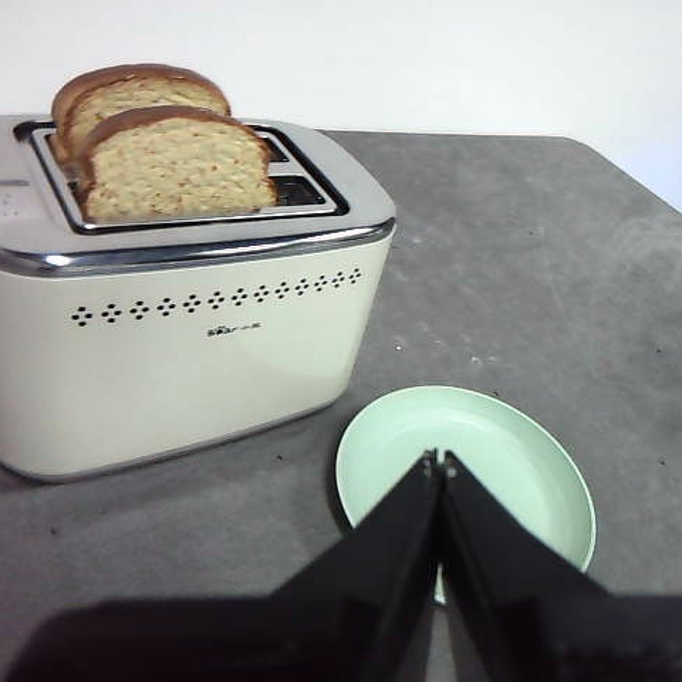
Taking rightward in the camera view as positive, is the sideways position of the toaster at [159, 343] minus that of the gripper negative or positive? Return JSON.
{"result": "negative"}

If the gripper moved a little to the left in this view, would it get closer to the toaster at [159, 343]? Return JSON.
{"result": "yes"}

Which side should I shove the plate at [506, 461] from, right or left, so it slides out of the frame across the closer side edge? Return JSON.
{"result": "left"}

